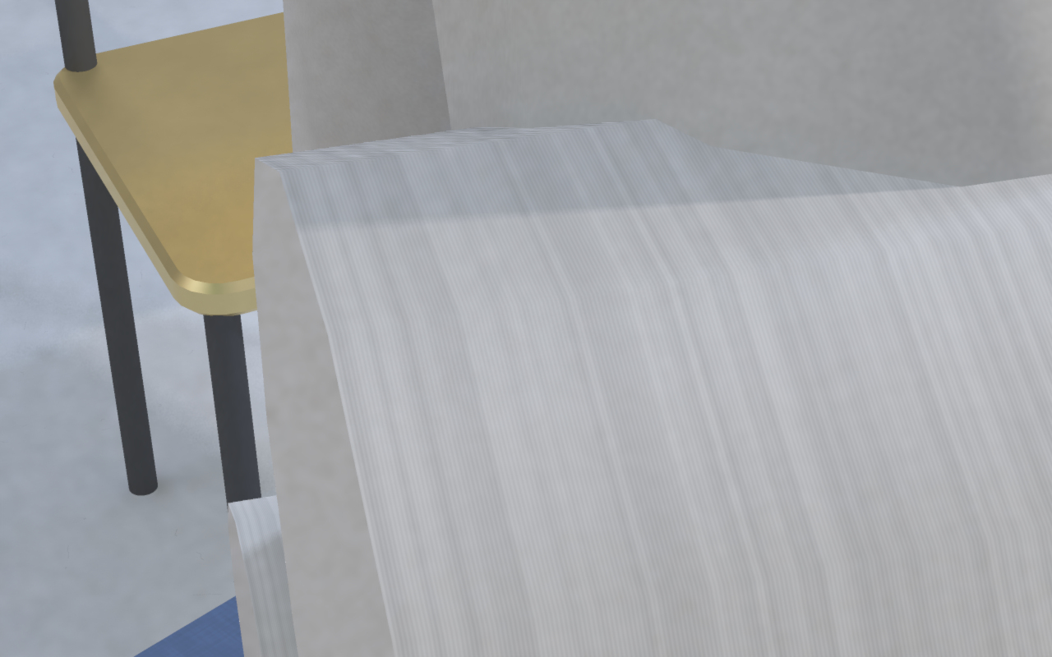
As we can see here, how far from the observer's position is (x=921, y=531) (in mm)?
171

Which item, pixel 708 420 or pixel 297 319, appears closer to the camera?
pixel 708 420

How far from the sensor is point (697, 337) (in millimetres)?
178

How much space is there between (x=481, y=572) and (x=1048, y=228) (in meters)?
0.051

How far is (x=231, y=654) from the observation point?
2.703 feet

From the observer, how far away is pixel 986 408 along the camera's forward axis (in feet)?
0.578

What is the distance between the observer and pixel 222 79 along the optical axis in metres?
2.129

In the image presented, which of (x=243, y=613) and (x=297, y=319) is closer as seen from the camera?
(x=297, y=319)

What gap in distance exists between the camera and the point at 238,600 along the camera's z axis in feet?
2.101

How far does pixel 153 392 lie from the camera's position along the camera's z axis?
8.361 feet

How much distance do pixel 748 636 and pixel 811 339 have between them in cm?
2.3

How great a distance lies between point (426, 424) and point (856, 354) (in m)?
0.031

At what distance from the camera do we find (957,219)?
0.186 meters

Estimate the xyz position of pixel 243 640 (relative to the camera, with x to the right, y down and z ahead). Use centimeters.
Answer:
(-7.3, 8.1, 64.8)

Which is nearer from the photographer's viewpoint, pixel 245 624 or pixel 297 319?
pixel 297 319

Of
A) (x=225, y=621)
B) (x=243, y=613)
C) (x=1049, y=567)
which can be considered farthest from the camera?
(x=225, y=621)

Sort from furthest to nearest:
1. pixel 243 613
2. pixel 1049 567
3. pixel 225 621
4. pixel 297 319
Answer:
pixel 225 621, pixel 243 613, pixel 297 319, pixel 1049 567

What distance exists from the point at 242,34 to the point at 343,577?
6.685 feet

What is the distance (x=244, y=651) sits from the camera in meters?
0.654

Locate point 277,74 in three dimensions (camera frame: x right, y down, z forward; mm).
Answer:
(-213, -217, 2133)

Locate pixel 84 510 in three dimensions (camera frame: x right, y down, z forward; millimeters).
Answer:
(-423, 174, 2388)

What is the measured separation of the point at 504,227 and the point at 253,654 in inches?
16.87

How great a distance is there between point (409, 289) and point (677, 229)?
2.1 cm
